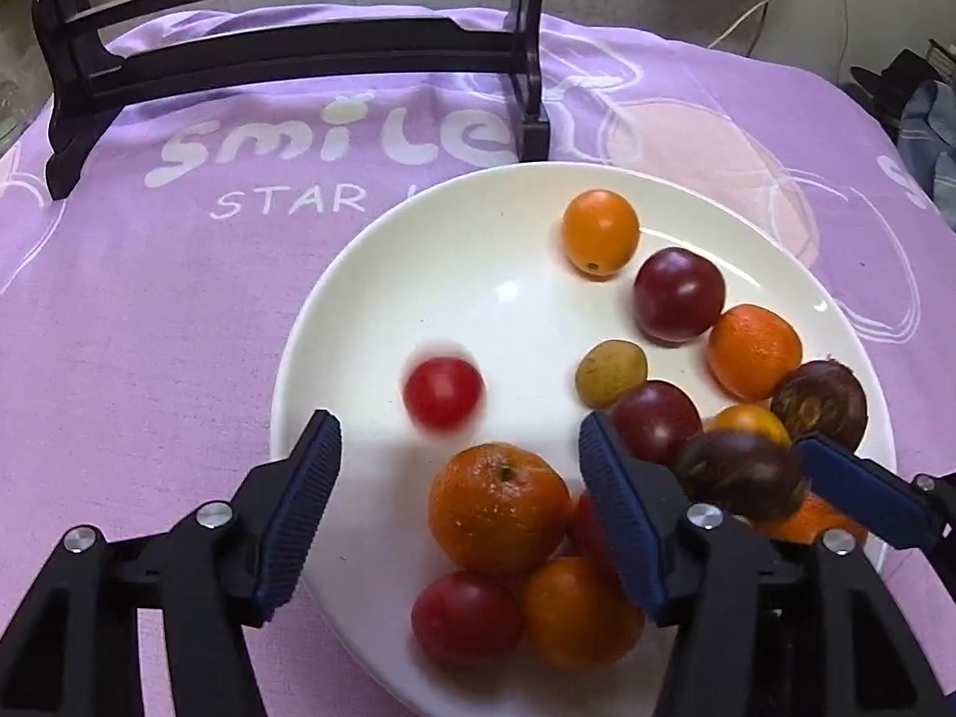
To correct an aim that landed on the dark brown fruit @ <820, 403> when the small red tomato @ <442, 392> was the target, which way in the image should it move, left or right?

Left

In image coordinates where x increases rightward, what sign, positive or negative, does the horizontal displacement from the small red tomato @ <442, 392> to the dark brown fruit @ <820, 403> have?

Positive

